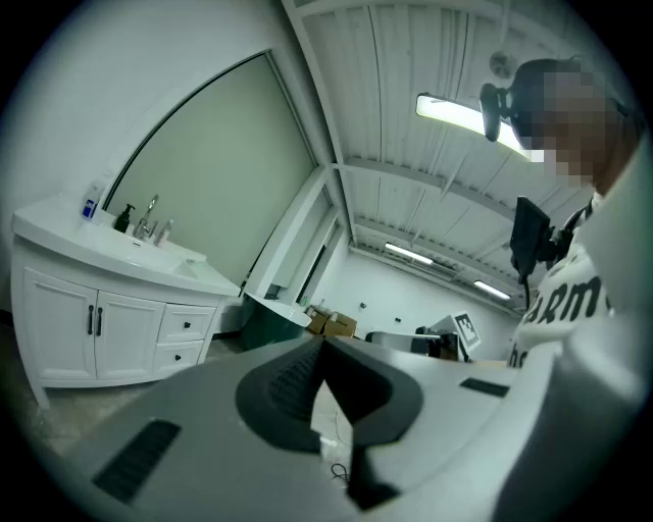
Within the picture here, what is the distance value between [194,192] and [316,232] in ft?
6.916

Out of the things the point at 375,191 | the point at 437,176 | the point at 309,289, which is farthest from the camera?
the point at 309,289

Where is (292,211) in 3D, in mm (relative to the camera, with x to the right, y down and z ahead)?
(-430, -636, 1901)

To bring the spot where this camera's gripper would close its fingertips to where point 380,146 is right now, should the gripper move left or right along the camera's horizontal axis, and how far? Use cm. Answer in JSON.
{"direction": "right", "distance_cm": 70.3}

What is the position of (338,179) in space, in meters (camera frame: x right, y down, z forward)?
(0.210, -1.373, 2.418)

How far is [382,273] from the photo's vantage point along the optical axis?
4.322 meters

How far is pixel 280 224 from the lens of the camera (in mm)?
1876

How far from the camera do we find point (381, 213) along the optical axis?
2.988 metres

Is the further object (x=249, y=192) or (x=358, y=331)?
(x=358, y=331)

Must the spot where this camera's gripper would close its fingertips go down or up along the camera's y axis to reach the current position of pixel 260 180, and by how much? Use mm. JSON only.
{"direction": "up", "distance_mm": 862}

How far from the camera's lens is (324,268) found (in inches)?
133.09

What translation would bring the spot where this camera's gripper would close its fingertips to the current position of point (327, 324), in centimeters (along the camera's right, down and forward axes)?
(1.6, 122.1, 281.8)

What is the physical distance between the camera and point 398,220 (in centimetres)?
292.6

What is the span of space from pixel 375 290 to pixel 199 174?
4374mm

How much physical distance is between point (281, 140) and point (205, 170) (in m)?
0.873

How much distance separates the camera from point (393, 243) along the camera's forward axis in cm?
364.8

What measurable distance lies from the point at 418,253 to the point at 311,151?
9.740 ft

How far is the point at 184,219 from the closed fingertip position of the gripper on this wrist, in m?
1.370

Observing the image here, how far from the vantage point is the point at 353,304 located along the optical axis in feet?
13.821

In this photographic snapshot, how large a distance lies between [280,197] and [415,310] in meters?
4.357

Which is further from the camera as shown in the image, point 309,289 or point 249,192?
point 309,289

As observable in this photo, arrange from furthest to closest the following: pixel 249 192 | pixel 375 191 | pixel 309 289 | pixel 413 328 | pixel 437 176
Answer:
pixel 413 328
pixel 309 289
pixel 375 191
pixel 437 176
pixel 249 192

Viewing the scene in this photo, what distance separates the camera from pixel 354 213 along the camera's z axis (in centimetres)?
338.8

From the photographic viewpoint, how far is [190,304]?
0.578 m

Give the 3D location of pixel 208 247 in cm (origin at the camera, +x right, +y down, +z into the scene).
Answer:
(-103.5, -12.1, 116.7)

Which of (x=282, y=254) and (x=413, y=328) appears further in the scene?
(x=413, y=328)

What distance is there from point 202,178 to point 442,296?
552.8 cm
